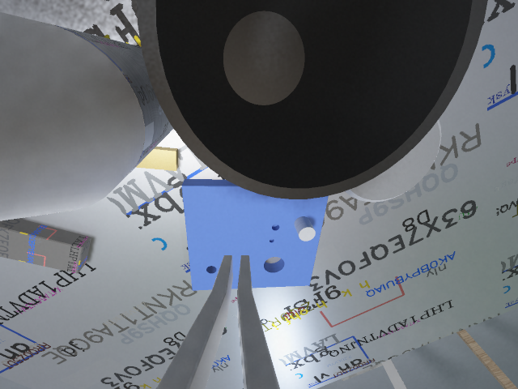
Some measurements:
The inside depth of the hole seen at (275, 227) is 0.3in.
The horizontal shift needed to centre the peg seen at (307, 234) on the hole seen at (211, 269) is 4.1in.
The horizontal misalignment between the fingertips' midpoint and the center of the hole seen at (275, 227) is 2.2in.
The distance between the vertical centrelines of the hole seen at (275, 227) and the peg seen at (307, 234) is 1.0in.
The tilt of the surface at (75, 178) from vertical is 26°.
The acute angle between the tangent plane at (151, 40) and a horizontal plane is 0°.
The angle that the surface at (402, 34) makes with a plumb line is 2°.
